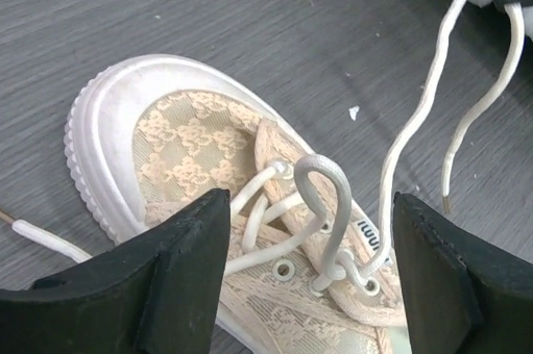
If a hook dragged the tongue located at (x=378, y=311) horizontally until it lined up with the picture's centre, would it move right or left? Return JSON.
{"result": "left"}

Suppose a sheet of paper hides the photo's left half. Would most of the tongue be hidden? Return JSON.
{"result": "no"}

